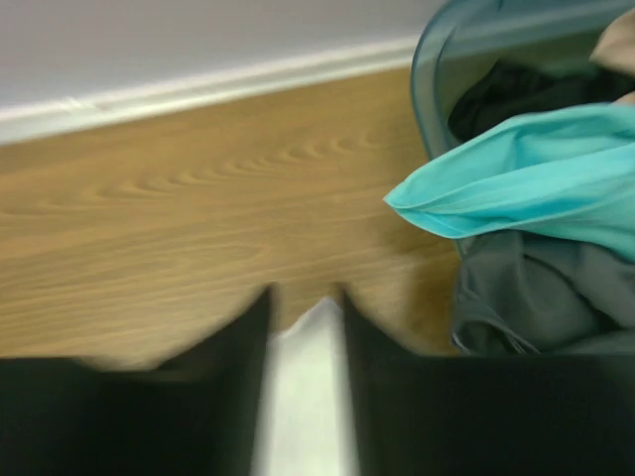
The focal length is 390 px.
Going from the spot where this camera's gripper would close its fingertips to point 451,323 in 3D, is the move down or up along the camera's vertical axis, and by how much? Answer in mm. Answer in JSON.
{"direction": "down", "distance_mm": 23}

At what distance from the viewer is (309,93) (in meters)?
0.334

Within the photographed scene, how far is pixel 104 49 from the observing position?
0.987 ft

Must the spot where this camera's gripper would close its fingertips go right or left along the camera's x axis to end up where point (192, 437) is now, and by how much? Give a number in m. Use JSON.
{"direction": "left", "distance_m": 0.018}

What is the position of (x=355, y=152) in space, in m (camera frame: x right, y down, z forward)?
(0.029, -0.073, 0.322)

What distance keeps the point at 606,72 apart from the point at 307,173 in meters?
0.216

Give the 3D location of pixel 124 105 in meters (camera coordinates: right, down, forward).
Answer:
(-0.177, -0.122, 0.349)

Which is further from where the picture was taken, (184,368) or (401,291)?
(401,291)

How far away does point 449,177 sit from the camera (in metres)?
0.210

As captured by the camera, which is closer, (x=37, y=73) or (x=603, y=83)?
(x=603, y=83)

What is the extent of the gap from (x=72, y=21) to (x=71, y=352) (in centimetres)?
25.4

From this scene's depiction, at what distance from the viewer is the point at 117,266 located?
0.327 meters

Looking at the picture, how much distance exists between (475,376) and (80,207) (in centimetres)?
37.7

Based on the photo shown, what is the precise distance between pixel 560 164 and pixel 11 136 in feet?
1.444

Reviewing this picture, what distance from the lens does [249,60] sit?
33.4 centimetres

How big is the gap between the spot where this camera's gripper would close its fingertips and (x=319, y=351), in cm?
16.2

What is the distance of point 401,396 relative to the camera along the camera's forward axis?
0.198ft

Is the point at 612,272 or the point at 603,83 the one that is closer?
the point at 612,272

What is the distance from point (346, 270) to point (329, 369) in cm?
7.7

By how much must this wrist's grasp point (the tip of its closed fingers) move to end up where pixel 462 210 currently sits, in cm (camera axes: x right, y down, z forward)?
(8.1, -3.5, 5.4)

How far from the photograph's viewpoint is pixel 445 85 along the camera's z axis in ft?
1.048

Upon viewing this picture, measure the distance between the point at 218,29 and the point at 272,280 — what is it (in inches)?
7.83

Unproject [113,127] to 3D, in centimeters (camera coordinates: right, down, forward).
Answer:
(-18.6, -10.1, 34.7)

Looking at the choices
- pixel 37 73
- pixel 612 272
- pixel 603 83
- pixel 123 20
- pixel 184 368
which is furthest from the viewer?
pixel 37 73

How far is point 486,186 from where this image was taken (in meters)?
0.196

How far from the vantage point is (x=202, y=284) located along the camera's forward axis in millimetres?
317

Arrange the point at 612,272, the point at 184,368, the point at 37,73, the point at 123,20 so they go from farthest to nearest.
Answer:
the point at 37,73
the point at 123,20
the point at 612,272
the point at 184,368
